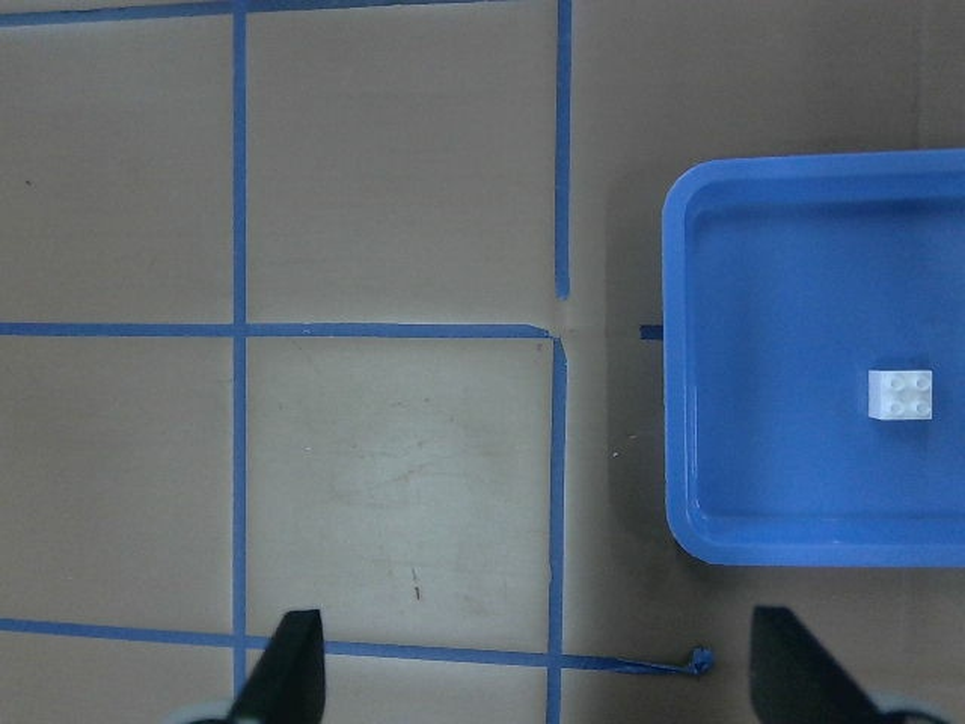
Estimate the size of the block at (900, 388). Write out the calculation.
True size ~ 3.2 cm
Endpoints: (900, 370), (900, 420)
Size in pixels = 420 - 370 = 50 px
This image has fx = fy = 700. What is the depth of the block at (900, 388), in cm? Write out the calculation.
Depth = focal length * true size / size in pixels = 700 * 3.2 / 50 = 44.8 cm
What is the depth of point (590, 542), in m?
0.503
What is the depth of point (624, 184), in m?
0.493
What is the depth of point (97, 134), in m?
0.539
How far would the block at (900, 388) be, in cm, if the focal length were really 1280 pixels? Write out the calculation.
Depth = focal length * true size / size in pixels = 1280 * 3.2 / 50 = 81.9 cm
